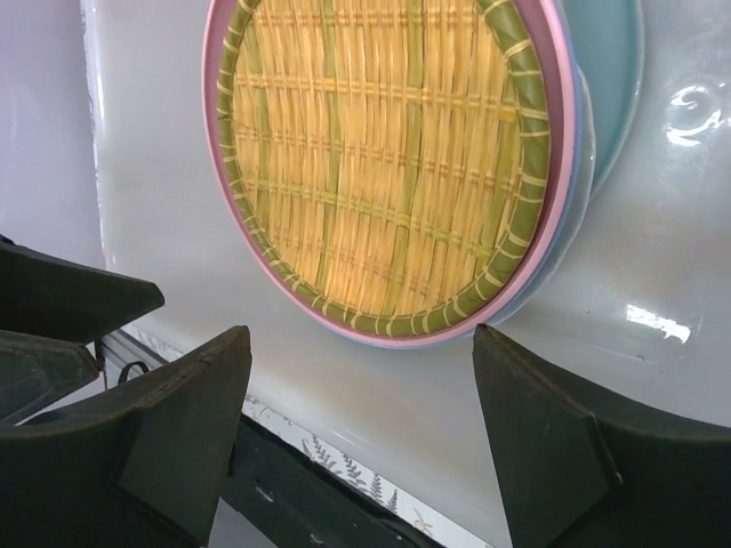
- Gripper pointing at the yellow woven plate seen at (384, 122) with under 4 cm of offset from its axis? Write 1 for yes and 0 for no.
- 1
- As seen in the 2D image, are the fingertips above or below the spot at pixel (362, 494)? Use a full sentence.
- In the 2D image, the fingertips are above the spot at pixel (362, 494).
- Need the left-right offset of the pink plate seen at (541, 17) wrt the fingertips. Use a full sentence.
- The lateral move that lines the hand up with the pink plate seen at (541, 17) is 5.5 cm to the right.
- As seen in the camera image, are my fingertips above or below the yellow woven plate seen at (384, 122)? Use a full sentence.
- The fingertips appear below the yellow woven plate seen at (384, 122) in the camera image.
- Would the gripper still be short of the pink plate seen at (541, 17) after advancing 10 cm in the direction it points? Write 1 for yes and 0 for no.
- 0
